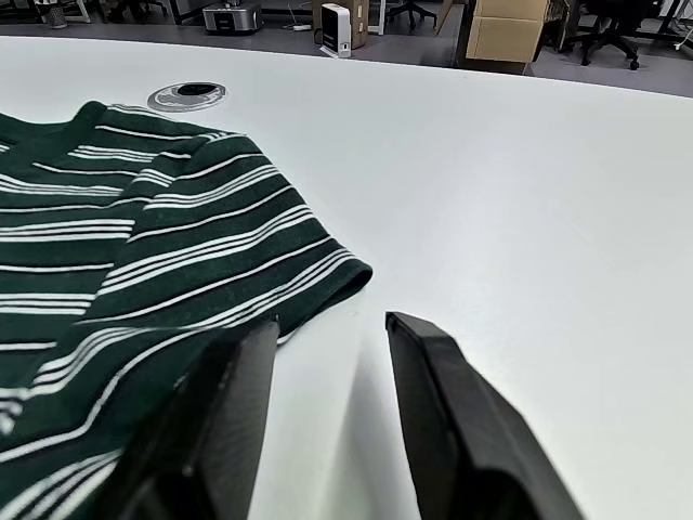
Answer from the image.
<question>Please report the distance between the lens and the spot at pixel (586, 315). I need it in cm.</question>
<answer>Depth: 14.2 cm.</answer>
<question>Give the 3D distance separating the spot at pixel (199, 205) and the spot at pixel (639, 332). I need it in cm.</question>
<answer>~21.9 cm</answer>
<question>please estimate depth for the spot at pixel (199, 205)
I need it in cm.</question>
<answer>The depth is 18.2 cm.</answer>
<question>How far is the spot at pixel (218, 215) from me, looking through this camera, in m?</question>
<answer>Around 0.177 m.</answer>
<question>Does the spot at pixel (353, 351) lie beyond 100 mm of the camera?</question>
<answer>Yes.</answer>
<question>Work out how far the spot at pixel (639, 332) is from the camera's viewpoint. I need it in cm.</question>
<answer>Depth: 13.8 cm.</answer>
